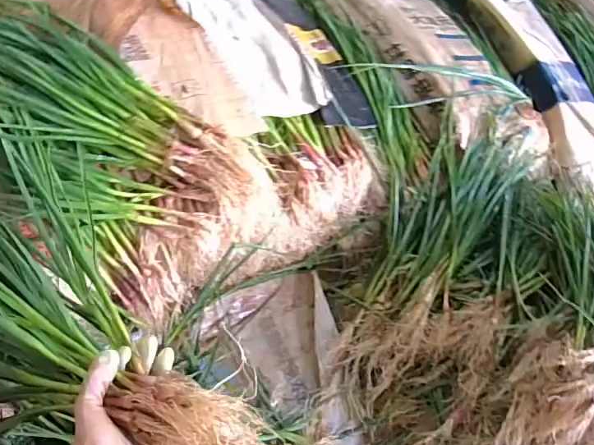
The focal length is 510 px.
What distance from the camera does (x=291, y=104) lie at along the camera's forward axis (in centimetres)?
83.0

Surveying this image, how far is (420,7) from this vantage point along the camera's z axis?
41.21 inches

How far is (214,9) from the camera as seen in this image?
88.1 centimetres

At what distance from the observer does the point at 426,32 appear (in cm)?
98.5

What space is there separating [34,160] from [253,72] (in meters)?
0.405

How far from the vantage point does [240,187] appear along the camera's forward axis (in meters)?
0.637

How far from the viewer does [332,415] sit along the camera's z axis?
0.766 m

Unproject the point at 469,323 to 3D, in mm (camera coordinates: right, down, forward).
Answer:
(261, 144, 720)

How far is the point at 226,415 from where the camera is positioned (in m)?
0.375

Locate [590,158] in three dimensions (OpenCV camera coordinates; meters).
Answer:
(0.680, -0.180, 1.033)

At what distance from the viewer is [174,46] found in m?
0.734

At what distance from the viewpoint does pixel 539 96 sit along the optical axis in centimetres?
105.6

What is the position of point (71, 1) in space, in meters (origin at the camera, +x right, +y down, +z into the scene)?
(-0.347, -0.375, 0.704)
